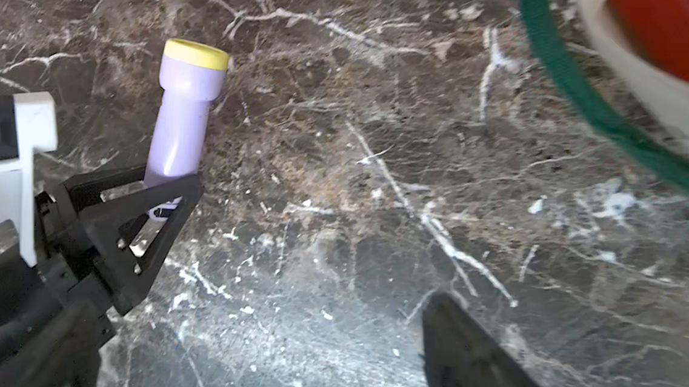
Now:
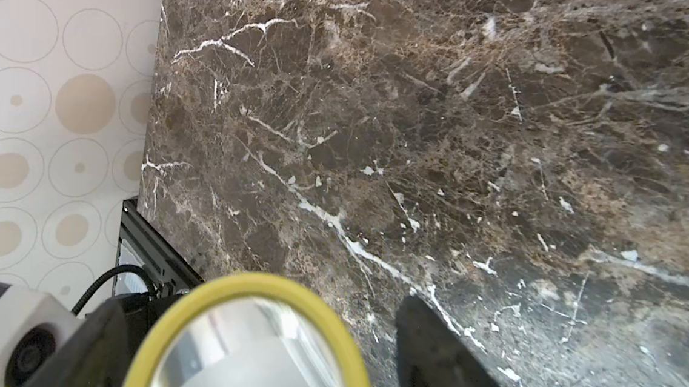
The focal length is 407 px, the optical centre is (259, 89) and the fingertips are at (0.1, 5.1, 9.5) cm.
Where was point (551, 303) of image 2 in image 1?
[269, 248]
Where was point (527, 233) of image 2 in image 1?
[255, 203]
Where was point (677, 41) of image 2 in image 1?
[321, 72]
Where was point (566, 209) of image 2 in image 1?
[275, 181]
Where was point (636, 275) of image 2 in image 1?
[310, 215]
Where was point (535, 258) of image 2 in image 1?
[260, 220]
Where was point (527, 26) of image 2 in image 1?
[251, 63]
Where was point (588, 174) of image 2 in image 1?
[285, 156]
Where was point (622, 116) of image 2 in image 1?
[300, 117]
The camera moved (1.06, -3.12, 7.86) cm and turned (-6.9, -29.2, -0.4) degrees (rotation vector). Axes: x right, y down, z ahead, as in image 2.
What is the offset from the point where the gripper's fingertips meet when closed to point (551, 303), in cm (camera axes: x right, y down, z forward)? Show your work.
In image 1: (269, 248)
Lens distortion: small
With the camera's turn undone = (269, 248) rotated by (6.9, 29.2, 0.4) degrees = (493, 214)
Parallax in y = 214 − 303 = -89 px
Pixels from centre = 214 − 89 = 125 px
Depth = (focal length × move down − pixels from centre × move ahead) ÷ parallax = (407 × (-3.12) − 125 × 7.86) ÷ (-89) = (-1269.84 − 982.5) ÷ (-89) = -2252.34 ÷ (-89) = 25.3 cm
Right of the camera ≈ 18.2 cm
Down from the camera ≈ 12.4 cm
Offset = (right, down, depth) − fingertips = (18.2, 12.4, 25.3) − (0.1, 5.1, 9.5) = (18.1, 7.3, 15.8) cm
Between the fingers? no
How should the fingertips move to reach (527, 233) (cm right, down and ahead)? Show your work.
In image 1: (255, 203)
Lens distortion: small
With the camera's turn undone = (255, 203) rotated by (6.9, 29.2, 0.4) degrees = (477, 163)
Parallax in y = 163 − 233 = -70 px
Pixels from centre = 163 − 89 = 74 px
Depth = (focal length × move down − pixels from centre × move ahead) ÷ parallax = (407 × (-3.12) − 74 × 7.86) ÷ (-70) = (-1269.84 − 581.64) ÷ (-70) = -1851.48 ÷ (-70) = 26.4 cm
Right of the camera ≈ 17.4 cm
Down from the camera ≈ 8.7 cm
Offset = (right, down, depth) − fingertips = (17.4, 8.7, 26.4) − (0.1, 5.1, 9.5) = (17.3, 3.6, 16.9) cm
Between the fingers? no
